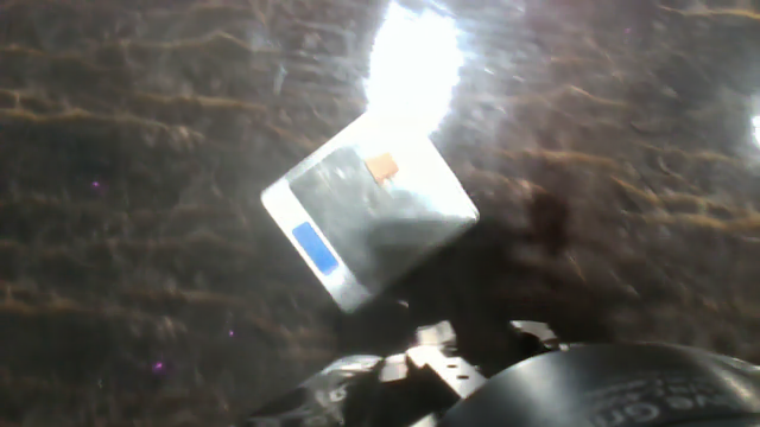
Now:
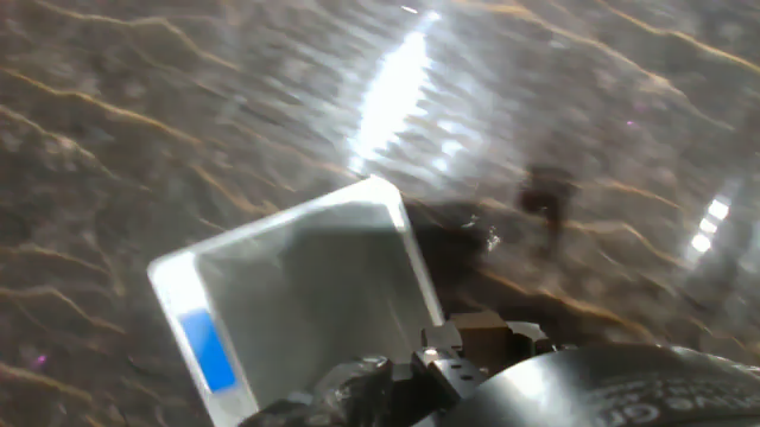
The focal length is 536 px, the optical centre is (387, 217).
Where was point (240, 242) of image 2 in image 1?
[314, 166]
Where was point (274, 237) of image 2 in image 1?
[332, 155]
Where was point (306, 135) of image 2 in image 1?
[334, 84]
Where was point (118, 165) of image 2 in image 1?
[219, 137]
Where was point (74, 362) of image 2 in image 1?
[228, 275]
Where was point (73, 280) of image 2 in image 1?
[213, 221]
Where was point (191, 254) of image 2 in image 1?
[285, 180]
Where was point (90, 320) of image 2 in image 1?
[231, 245]
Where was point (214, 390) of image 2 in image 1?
[322, 268]
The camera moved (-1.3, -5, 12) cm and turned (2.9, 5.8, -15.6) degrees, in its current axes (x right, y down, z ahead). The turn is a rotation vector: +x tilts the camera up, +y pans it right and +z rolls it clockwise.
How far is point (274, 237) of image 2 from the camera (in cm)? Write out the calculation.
Same point in image 1: (332, 155)
Lens distortion: small
Corrected for the turn = (332, 155) rotated by (-2.9, -5.8, 15.6) degrees = (293, 161)
Shift in y = 161 − 237 = -76 px
Pixels from centre = 161 − 217 = -56 px
Depth = (focal length × move down − pixels from centre × move ahead) ÷ shift = (536 × (-5) − (-56) × 12) ÷ (-76) = (-2680 − (-672)) ÷ (-76) = -2008 ÷ (-76) = 26.4 cm
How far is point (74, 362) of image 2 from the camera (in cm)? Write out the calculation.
Same point in image 1: (228, 275)
Lens distortion: small
Corrected for the turn = (228, 275) rotated by (-2.9, -5.8, 15.6) degrees = (153, 250)
Shift in y = 250 − 362 = -112 px
Pixels from centre = 250 − 217 = 33 px
Depth = (focal length × move down − pixels from centre × move ahead) ÷ shift = (536 × (-5) − 33 × 12) ÷ (-112) = (-2680 − 396) ÷ (-112) = -3076 ÷ (-112) = 27.5 cm
